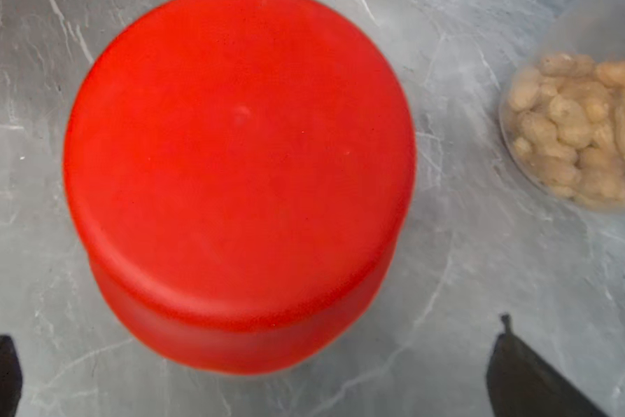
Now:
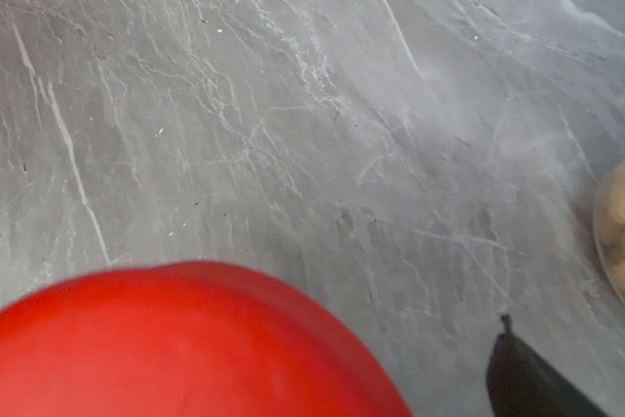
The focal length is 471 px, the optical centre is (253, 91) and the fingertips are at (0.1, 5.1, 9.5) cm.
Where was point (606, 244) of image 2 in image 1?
[509, 131]
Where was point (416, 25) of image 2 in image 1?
out of view
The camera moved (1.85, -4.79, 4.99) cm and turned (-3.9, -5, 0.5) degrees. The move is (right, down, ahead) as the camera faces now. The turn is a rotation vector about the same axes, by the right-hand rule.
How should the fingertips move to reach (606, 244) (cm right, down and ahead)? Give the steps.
In image 1: (509, 131)
Lens distortion: small
With the camera's turn undone = (509, 131) rotated by (3.9, 5, -0.5) degrees = (564, 98)
Parallax in y = 98 - 244 = -146 px
Pixels from centre = 98 - 91 = 7 px
Depth = (focal length * move down - pixels from centre * move ahead) / parallax = (471 * (-4.79) - 7 * 4.99) / (-146) = (-2256.09 - 34.93) / (-146) = -2291.02 / (-146) = 15.7 cm
Right of the camera ~ 11.8 cm
Down from the camera ~ 4.8 cm
From the fingertips = (right, down, depth) - fingertips = (11.8, 4.8, 15.7) - (0.1, 5.1, 9.5) = (11.7, -0.3, 6.2) cm
Between the fingers? no
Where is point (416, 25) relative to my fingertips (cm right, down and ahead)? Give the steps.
In image 1: out of view, so can't triangulate
Depth by eye ~ 21.5 cm
Right of the camera ~ 7.4 cm
Down from the camera ~ -2.8 cm
From the fingertips = (right, down, depth) - fingertips = (7.4, -2.8, 21.5) - (0.1, 5.1, 9.5) = (7.3, -7.9, 12.0) cm
Between the fingers? no
